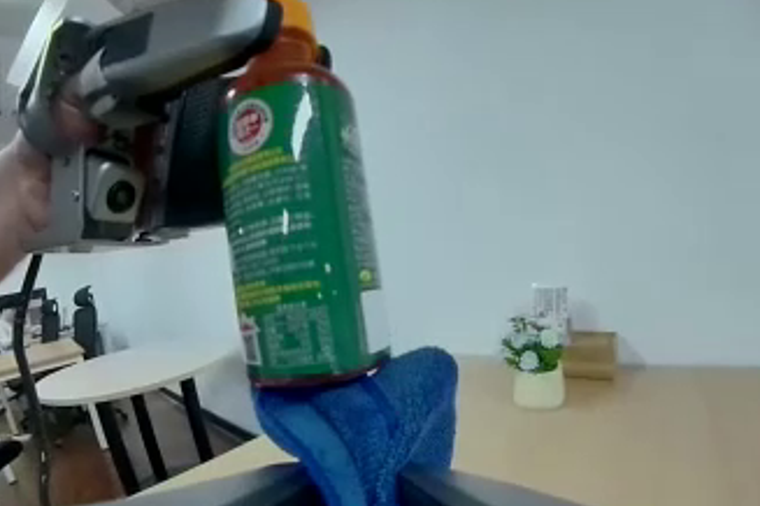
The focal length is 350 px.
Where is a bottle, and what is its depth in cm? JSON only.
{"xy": [296, 228], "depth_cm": 10.0}
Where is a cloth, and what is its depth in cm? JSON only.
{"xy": [354, 495], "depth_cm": 9.1}
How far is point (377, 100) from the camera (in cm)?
106.1
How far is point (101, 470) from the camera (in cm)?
205.7
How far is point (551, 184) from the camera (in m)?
0.788
